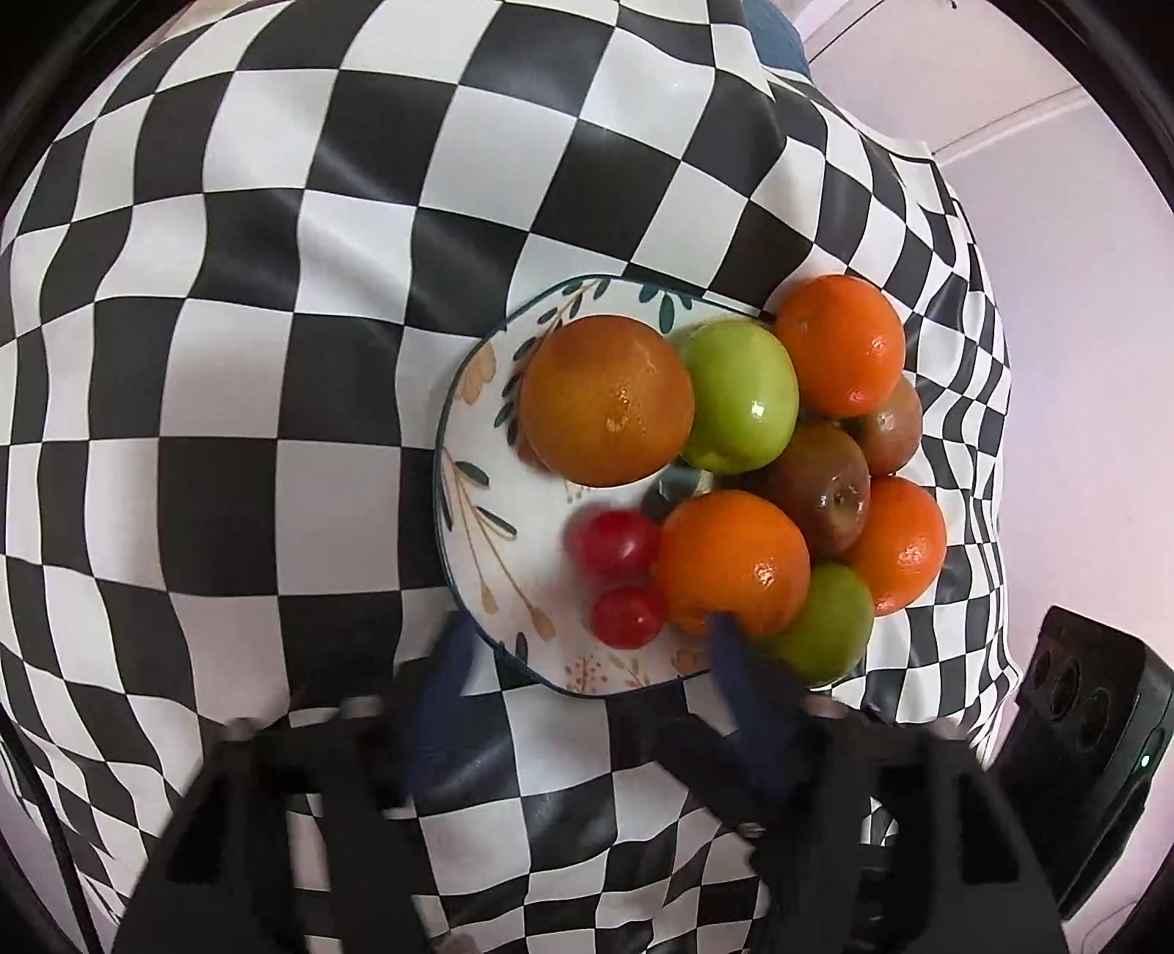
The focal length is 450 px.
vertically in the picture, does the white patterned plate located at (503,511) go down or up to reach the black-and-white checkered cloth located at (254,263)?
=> up
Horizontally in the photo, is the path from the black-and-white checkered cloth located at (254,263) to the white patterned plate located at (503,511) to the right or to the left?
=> right
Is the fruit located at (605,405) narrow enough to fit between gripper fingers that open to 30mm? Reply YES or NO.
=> NO
